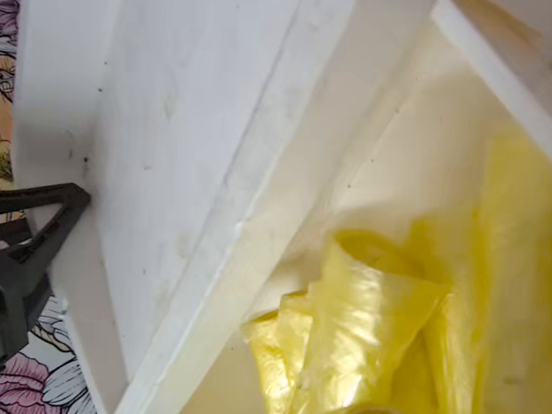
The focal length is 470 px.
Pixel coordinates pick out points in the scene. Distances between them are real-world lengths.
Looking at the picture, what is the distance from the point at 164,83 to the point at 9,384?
1.836 ft

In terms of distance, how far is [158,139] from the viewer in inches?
8.68

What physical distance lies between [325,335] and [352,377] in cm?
1.5

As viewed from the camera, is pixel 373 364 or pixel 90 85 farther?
pixel 90 85

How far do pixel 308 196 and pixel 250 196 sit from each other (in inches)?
0.61

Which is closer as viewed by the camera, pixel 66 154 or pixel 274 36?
pixel 274 36

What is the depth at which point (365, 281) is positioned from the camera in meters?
0.14

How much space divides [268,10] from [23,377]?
64.2 cm

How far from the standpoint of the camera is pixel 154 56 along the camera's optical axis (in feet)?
0.73

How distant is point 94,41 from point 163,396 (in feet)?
0.60

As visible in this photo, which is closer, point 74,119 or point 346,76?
point 346,76

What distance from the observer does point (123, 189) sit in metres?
0.28

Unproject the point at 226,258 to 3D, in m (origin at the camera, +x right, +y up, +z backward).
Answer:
(-0.013, -0.015, -0.148)

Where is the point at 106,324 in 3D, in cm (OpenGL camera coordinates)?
(-9.3, -6.5, -29.4)

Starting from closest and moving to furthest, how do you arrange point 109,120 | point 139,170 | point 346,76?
1. point 346,76
2. point 139,170
3. point 109,120

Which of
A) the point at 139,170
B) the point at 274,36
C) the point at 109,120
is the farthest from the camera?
the point at 109,120

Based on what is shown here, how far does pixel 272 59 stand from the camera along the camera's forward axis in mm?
127

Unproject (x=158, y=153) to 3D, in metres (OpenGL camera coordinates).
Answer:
(-0.047, 0.020, -0.221)

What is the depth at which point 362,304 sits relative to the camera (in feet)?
0.46

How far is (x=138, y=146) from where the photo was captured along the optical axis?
9.88 inches

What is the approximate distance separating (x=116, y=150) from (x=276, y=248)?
165 millimetres

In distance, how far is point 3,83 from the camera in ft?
2.14

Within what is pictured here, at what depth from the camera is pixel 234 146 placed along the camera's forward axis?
0.15m
